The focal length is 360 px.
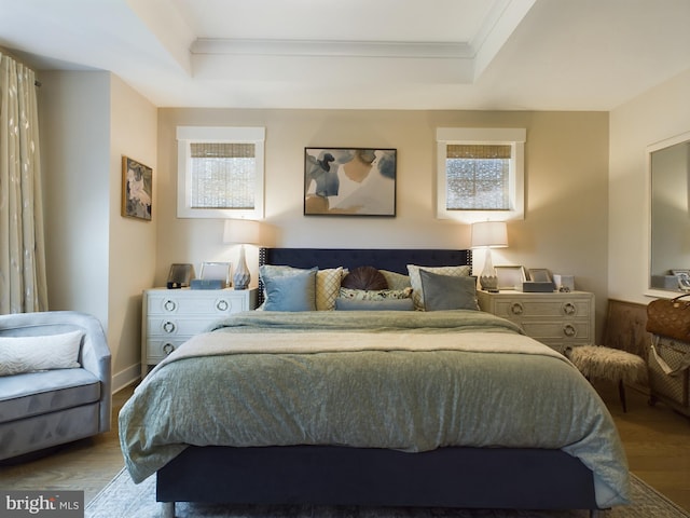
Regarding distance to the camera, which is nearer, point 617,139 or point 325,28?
point 325,28

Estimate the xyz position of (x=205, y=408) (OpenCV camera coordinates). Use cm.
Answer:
(-57, 61, 148)

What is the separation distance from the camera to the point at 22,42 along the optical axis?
2.56 meters

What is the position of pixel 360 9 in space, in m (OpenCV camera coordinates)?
(0.11, -1.79, 2.60)

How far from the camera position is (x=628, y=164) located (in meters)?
3.43

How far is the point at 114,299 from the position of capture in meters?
3.00

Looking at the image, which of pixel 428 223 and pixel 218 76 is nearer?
pixel 218 76

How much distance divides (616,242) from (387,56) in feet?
9.28

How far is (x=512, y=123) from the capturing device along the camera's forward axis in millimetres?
3650

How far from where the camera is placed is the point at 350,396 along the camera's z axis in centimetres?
151

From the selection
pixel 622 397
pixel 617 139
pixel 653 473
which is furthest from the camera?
pixel 617 139

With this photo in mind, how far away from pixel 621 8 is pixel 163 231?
13.2 ft

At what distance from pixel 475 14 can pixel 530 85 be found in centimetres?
87

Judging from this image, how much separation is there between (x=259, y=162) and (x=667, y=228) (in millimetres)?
3660

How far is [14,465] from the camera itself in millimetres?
1965

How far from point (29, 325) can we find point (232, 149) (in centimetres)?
223

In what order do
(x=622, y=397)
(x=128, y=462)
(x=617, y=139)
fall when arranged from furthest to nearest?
(x=617, y=139) → (x=622, y=397) → (x=128, y=462)

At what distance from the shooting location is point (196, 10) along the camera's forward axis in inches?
104

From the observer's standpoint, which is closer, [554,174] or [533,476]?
[533,476]

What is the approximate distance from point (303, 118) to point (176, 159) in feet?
4.46

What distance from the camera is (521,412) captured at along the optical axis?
148cm

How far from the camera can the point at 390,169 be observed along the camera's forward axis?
11.9 ft

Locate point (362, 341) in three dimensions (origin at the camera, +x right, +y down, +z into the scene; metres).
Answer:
(0.09, 0.41, 1.81)
